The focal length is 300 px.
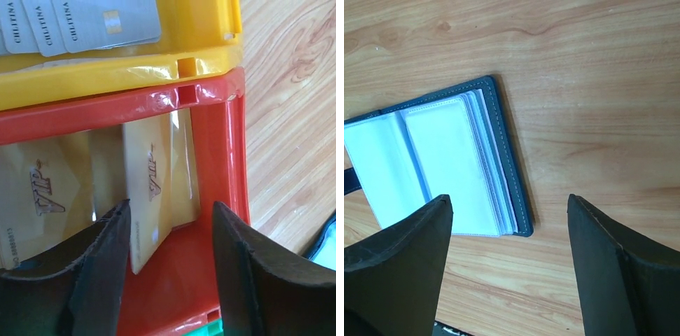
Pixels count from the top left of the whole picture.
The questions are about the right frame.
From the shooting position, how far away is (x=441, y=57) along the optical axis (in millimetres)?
187

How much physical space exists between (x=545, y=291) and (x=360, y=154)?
0.178m

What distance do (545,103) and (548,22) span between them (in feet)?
0.134

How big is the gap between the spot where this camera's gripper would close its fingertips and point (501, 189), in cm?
4.0

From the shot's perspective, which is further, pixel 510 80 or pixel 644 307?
pixel 510 80

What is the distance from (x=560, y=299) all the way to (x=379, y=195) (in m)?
0.162

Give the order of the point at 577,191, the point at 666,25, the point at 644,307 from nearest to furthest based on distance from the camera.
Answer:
1. the point at 644,307
2. the point at 666,25
3. the point at 577,191

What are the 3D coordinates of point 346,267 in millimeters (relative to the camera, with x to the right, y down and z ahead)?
(-34, 20, 60)

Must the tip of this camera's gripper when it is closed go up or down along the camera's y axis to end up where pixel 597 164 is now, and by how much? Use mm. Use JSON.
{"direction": "up", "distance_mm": 19}

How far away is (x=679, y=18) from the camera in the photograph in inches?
4.89

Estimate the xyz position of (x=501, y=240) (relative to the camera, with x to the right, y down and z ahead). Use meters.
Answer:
(-0.008, 0.053, 0.219)

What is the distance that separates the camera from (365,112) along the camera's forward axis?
24.1 cm

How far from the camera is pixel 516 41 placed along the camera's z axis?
0.161 m

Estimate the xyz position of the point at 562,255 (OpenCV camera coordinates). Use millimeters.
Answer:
(33, 58, 197)

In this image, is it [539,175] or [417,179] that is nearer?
[539,175]

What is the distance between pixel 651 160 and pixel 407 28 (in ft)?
0.549

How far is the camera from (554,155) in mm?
174

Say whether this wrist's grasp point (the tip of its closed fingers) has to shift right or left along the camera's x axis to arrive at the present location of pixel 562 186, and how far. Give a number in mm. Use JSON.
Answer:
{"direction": "right", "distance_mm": 37}

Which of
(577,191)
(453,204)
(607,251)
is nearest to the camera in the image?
(607,251)

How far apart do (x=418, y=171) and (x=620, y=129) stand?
0.143 meters

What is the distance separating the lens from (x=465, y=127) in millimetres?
184

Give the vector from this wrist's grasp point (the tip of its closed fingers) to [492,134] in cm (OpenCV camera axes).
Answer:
(-0.4, -3.7, 3.0)

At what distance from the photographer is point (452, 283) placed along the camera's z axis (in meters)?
0.267

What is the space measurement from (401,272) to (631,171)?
4.79 inches

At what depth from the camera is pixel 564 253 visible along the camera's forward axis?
0.196 m

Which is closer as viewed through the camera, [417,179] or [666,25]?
[666,25]

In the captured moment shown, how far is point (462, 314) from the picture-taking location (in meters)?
0.277
